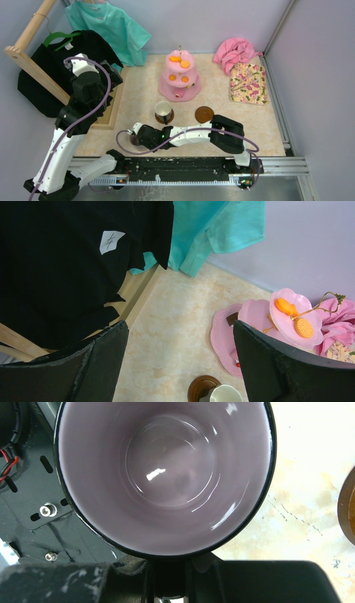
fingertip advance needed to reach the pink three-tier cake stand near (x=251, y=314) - 9.3 inches.
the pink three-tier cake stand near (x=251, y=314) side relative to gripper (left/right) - Right.
